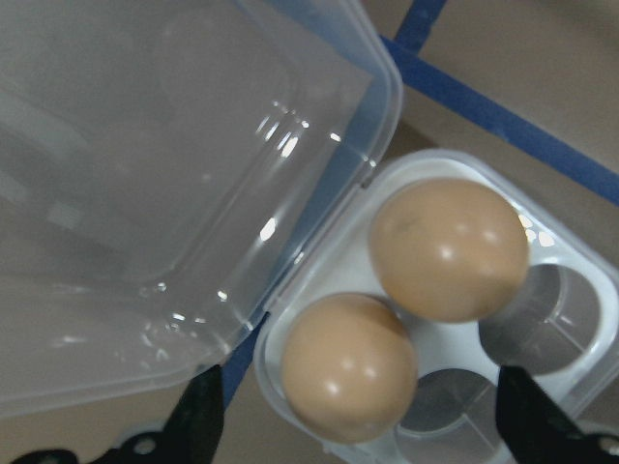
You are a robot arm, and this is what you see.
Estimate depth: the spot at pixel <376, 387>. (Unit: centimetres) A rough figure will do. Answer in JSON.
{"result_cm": 12}
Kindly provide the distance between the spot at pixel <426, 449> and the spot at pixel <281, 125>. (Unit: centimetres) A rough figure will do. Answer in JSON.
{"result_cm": 13}
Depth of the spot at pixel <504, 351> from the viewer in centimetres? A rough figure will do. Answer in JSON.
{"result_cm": 16}
